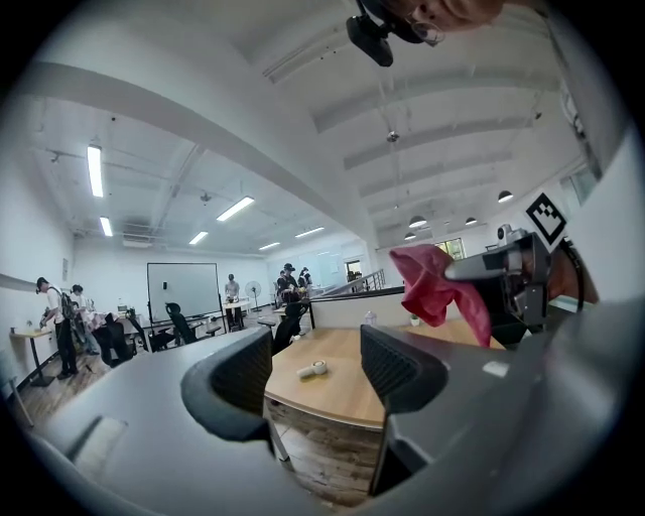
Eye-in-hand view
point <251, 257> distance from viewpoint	646 cm.
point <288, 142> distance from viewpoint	134 cm.
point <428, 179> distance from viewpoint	381 cm.
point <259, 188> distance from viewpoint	351 cm.
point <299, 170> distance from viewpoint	143 cm.
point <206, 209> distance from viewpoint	361 cm.
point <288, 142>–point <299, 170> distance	33 cm.
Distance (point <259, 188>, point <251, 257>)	374 cm.
